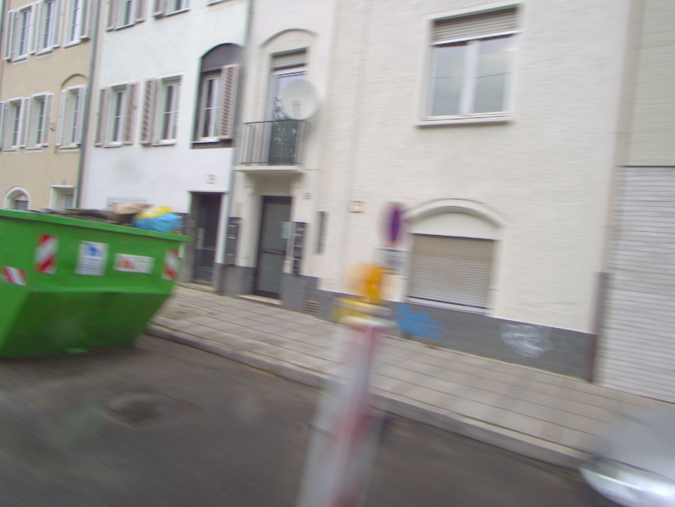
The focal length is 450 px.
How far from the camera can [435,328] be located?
7.32 m

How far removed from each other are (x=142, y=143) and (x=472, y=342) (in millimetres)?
9848

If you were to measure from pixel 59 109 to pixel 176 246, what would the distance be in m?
12.0

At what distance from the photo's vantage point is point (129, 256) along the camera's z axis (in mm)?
5021

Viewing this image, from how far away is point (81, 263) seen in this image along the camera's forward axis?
4601 millimetres

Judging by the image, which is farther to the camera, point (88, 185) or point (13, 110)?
point (13, 110)

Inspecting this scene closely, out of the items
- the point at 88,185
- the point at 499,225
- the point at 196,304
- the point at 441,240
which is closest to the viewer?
the point at 499,225

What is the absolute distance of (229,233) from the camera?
32.6 feet

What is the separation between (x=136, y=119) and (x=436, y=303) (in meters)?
9.63

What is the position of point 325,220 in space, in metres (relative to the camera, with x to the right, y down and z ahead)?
(-0.24, -0.64, 9.01)

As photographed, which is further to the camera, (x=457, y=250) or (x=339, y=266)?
(x=339, y=266)

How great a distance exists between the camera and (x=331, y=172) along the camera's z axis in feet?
29.2

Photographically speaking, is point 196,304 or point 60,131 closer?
point 196,304

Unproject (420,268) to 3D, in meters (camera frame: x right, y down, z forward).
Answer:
(1.43, 0.26, 7.75)

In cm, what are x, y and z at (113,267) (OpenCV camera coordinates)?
(-242, 15, 488)

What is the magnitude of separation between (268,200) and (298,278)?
2072mm

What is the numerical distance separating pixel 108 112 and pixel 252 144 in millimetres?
5944

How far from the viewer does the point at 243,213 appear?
392 inches

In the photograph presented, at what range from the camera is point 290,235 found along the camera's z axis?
31.9 ft

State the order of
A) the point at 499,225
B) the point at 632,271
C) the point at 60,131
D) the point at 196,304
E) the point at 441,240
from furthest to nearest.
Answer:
the point at 60,131, the point at 196,304, the point at 441,240, the point at 499,225, the point at 632,271

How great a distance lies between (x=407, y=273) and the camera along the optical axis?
783 cm

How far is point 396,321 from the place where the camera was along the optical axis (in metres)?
7.70

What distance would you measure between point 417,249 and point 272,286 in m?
3.56
